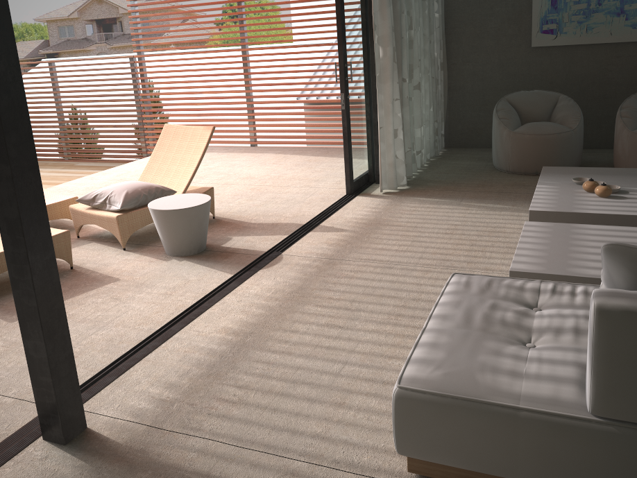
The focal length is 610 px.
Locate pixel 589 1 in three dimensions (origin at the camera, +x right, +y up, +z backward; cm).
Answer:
(307, 268, -676)

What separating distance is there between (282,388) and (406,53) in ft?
13.6

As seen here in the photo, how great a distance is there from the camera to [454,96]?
304 inches

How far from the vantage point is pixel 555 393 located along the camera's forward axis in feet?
6.43

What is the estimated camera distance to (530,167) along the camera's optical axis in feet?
20.4

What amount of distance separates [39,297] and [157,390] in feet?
2.53

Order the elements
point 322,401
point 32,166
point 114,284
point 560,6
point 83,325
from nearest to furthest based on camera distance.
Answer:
1. point 32,166
2. point 322,401
3. point 83,325
4. point 114,284
5. point 560,6

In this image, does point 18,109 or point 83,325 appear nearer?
point 18,109

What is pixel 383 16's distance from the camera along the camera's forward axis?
215 inches

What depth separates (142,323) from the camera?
3591 mm

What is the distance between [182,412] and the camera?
8.80 ft

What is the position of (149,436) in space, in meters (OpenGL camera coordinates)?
(-0.68, -0.79, -2.54)

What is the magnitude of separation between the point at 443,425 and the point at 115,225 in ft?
11.5

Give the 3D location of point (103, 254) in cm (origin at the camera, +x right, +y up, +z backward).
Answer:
(-169, -12, -483)

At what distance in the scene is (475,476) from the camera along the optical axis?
2109mm

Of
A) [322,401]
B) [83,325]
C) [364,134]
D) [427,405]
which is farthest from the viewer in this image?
[364,134]

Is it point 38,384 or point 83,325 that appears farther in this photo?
point 83,325

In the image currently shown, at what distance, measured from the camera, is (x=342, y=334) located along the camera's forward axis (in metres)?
3.26

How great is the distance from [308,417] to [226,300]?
135 centimetres

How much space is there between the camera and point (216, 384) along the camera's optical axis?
9.43 feet

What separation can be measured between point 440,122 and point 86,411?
5864 mm

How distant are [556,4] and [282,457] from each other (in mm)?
6430

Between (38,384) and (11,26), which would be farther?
(38,384)
